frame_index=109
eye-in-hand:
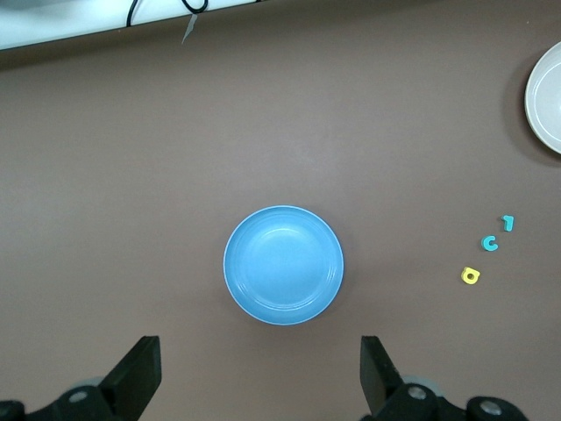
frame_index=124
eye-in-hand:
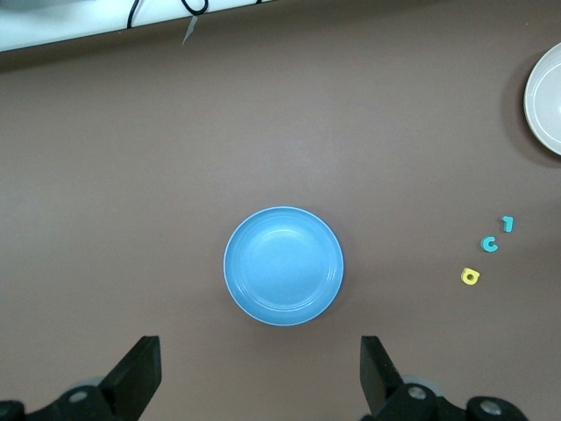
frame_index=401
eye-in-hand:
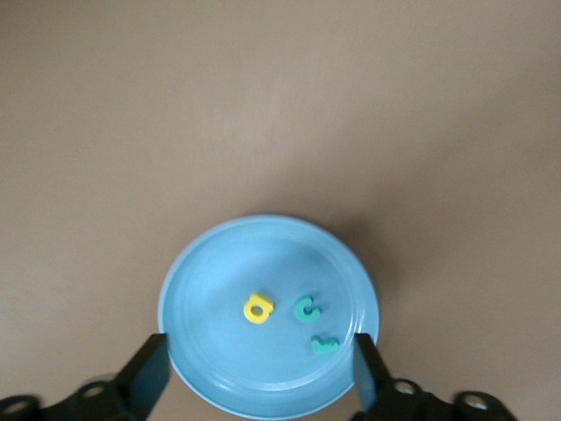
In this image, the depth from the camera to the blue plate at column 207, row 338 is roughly 32.4 centimetres.
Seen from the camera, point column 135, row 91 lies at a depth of 29.7 centimetres.
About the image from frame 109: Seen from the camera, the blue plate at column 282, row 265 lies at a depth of 57.3 centimetres.
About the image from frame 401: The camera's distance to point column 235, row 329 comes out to 32.4 centimetres.
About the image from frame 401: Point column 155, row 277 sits 32.5 centimetres from the camera.
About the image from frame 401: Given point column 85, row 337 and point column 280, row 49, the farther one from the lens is point column 85, row 337.
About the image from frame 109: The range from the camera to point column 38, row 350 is 60.4 centimetres.
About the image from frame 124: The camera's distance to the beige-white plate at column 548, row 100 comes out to 54.8 centimetres.
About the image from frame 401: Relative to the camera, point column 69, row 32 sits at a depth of 29.0 centimetres.
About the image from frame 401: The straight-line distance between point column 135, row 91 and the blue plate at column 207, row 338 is 23.5 centimetres.
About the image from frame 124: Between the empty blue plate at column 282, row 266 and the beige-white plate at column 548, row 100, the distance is 51.2 centimetres.
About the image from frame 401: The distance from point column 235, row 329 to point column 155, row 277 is 9.1 centimetres.
